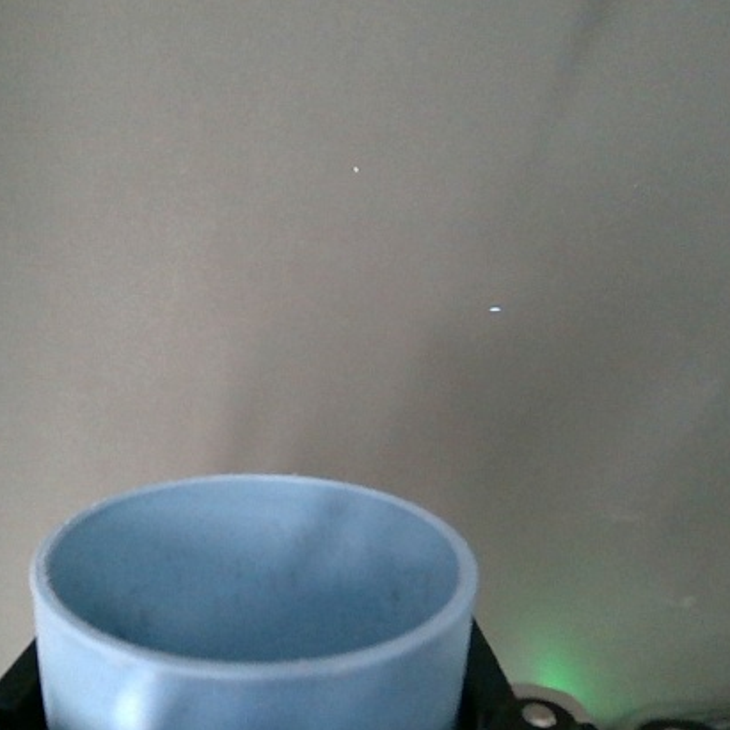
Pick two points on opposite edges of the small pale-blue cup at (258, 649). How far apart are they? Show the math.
Actual span ≈ 6.5 cm
Endpoints: (39, 649), (466, 649)
Span in pixels = 466 − 39 = 427 px
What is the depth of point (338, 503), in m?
0.155
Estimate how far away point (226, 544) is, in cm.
15.8
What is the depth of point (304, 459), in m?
0.677
